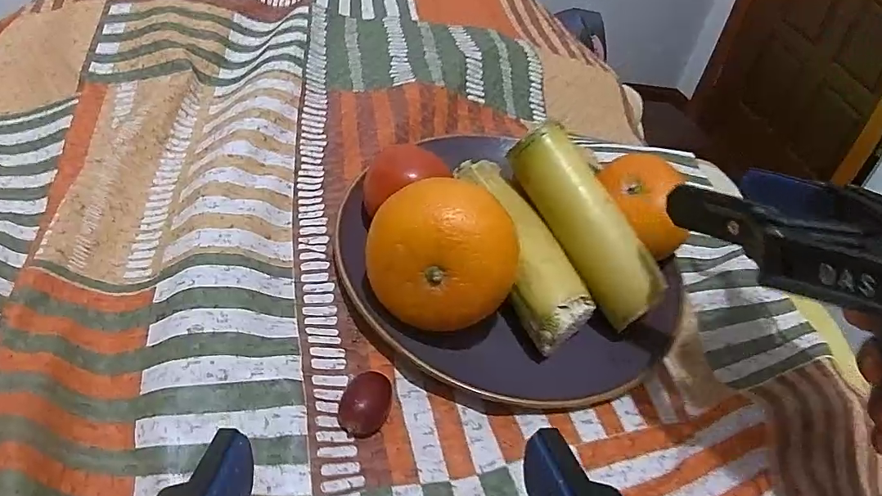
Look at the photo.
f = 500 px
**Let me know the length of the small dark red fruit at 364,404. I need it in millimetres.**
Looks like 29 mm.

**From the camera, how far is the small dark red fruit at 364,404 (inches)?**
Close to 7.7 in.

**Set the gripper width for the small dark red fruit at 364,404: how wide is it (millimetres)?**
I'd put it at 20 mm.

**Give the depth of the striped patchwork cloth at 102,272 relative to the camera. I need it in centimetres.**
About 23.5 cm from the camera.

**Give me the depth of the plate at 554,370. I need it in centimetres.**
22.6 cm from the camera.

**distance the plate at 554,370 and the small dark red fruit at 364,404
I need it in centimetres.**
I'd say 9.2 cm.

